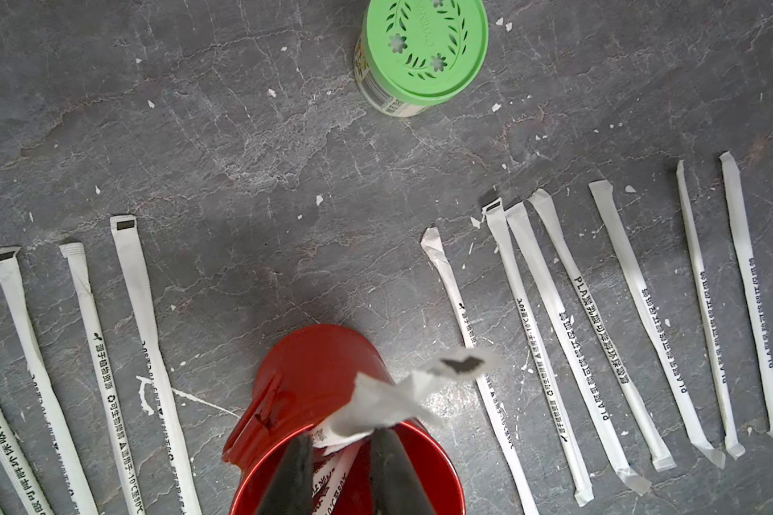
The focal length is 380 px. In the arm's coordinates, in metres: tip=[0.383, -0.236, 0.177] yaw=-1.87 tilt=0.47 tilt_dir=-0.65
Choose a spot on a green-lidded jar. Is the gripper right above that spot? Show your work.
Green-lidded jar: at (422, 46)
Spot straight below the gripper: (301, 318)
Offset right in the picture ≈ 0.061 m
Offset up in the picture ≈ 0.145 m
Picture right, in the arm's axes = (cos(yaw), sin(yaw)) = (cos(-1.87), sin(-1.87)) = (-0.295, -0.956)
Picture up, in the arm's axes = (-sin(yaw), cos(yaw)) = (0.956, -0.295)
Move = offset right × picture right + offset up × picture up = 0.061 × (-0.295, -0.956) + 0.145 × (0.956, -0.295) = (0.121, -0.101) m
Goal = tip + move = (0.383, -0.236) + (0.121, -0.101) = (0.504, -0.337) m
Distance to move = √(0.121² + (-0.101)²) = 0.158 m
Lined up (within 0.02 m)? 0.158 ≥ 0.02, so no
